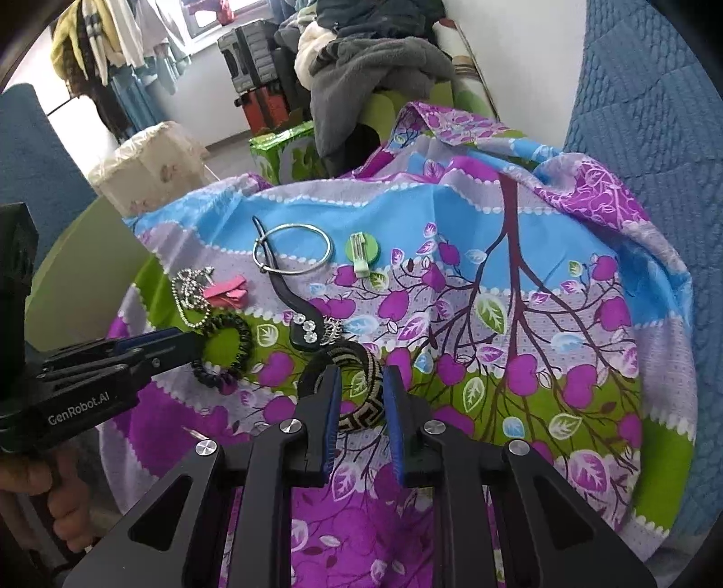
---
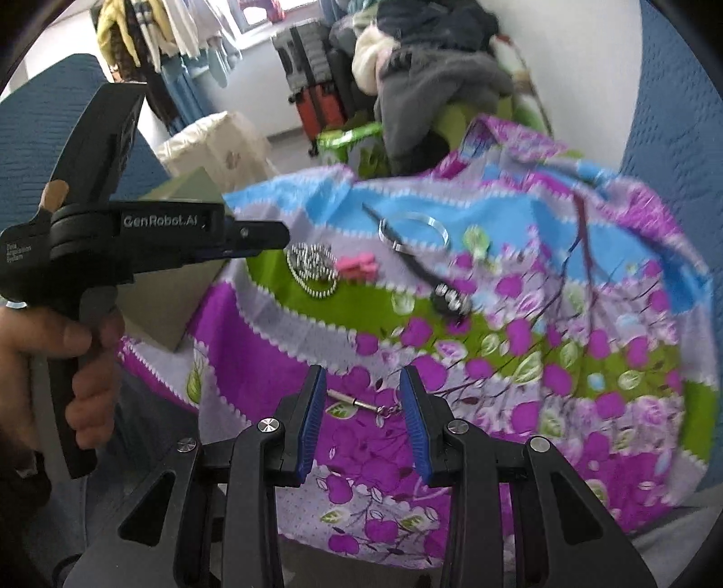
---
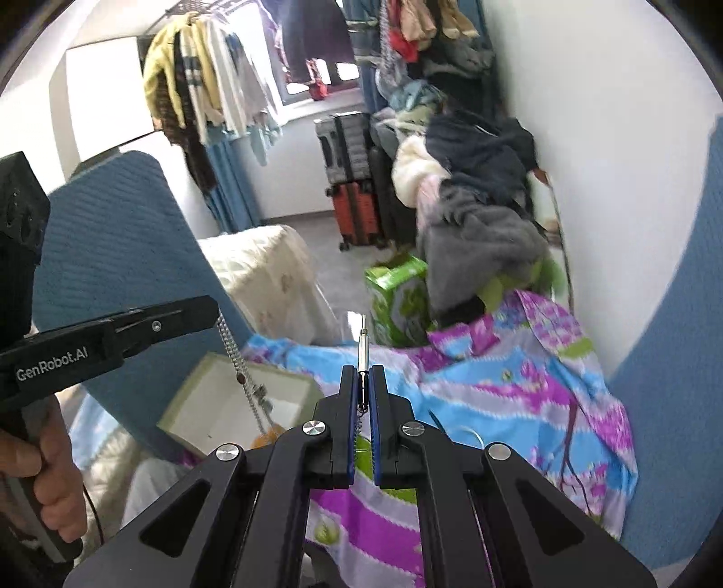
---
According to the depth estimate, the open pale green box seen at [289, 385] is 41.2 cm from the camera.
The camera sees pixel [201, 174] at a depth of 140.0 cm.
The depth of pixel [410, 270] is 85.0 cm.
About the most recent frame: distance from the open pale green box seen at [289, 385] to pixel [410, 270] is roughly 56.3 cm
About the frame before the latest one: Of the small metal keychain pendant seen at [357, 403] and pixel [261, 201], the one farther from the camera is pixel [261, 201].
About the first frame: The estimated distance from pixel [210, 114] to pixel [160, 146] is 172.5 cm.
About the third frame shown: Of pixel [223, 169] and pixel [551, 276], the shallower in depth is pixel [551, 276].
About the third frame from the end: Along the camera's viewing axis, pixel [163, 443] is 13.6 cm out.
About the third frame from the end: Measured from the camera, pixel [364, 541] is 9.5 cm away.
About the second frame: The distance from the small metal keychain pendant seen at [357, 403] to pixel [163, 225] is 14.7 cm.
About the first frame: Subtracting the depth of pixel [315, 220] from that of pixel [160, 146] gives 27.8 cm.
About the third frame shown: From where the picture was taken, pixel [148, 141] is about 143.9 cm away.
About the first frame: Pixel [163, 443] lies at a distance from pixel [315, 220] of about 21.9 cm.
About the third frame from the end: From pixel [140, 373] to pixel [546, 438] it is 20.6 cm.
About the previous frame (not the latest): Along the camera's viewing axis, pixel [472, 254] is 22.2 cm out.
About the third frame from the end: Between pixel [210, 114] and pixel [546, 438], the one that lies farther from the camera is pixel [210, 114].
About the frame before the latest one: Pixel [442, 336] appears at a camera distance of 18.6 cm.
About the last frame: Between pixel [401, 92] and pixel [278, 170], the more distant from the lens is pixel [278, 170].
